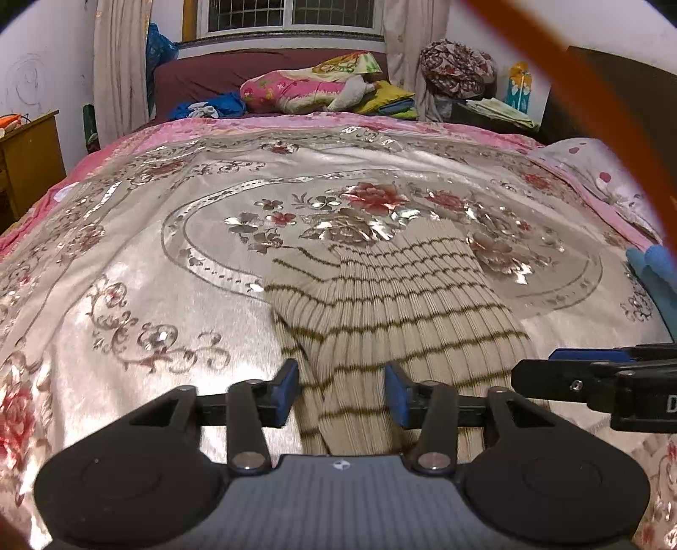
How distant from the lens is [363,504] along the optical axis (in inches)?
1.88

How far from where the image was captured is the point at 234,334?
0.238 meters

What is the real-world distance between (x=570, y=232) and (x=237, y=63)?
2.029 m

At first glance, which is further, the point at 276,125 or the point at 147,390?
the point at 276,125

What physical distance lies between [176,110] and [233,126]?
1.189 m

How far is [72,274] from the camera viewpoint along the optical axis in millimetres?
287

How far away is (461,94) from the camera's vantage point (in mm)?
1533

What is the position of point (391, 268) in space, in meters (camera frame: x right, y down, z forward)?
(0.041, -0.021, 0.257)

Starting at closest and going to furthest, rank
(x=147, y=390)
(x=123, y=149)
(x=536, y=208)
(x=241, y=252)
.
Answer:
(x=147, y=390)
(x=241, y=252)
(x=536, y=208)
(x=123, y=149)

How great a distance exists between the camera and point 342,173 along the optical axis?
1.794 ft

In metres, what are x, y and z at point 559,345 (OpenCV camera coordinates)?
(0.219, 0.051, 0.260)

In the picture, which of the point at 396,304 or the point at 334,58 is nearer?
the point at 396,304

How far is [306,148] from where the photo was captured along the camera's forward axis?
0.644m

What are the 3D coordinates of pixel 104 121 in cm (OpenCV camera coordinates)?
(-154.2, -113.2, 137.4)

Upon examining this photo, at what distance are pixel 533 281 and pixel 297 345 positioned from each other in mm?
304

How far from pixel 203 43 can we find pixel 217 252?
218.9cm

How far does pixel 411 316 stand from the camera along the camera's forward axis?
0.208 meters

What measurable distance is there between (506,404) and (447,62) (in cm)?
205.9

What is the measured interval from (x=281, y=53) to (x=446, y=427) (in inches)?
86.15

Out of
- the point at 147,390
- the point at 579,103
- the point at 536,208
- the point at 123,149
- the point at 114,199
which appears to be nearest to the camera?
the point at 147,390

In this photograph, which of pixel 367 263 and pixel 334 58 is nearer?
pixel 367 263

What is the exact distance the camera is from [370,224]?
407 millimetres

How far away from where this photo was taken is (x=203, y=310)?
0.255 metres
